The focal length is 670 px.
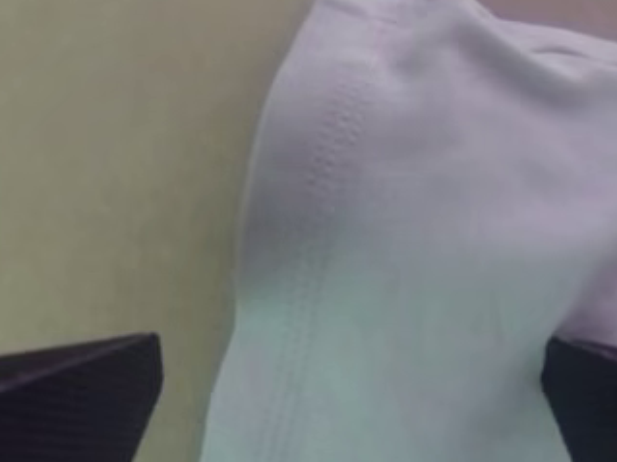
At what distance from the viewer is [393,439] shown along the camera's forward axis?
131 millimetres

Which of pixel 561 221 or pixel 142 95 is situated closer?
pixel 561 221

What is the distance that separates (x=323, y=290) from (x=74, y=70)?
0.083 meters

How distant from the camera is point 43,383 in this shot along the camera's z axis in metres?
0.076

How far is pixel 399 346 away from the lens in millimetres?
130

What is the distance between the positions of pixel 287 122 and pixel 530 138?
0.052m

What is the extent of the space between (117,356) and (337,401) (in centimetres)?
5.3

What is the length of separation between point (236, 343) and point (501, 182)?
65 mm

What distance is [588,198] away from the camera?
0.125m

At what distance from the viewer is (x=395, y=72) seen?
136mm

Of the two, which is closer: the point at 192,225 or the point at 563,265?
the point at 563,265

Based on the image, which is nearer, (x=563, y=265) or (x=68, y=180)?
(x=563, y=265)

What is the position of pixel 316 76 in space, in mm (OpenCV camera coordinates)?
(2, -34, 143)

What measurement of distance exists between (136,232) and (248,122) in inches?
1.44

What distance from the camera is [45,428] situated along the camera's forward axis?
7.6cm

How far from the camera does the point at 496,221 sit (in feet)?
0.415

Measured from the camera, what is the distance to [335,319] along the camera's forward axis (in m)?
0.133

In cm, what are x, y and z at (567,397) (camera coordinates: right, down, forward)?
(4.3, 2.9, 10.4)

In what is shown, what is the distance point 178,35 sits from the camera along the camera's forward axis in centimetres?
15.4

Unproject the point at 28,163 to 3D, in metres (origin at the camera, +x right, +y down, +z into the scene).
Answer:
(-0.069, -0.016, 0.154)

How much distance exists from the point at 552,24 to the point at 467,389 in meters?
0.089
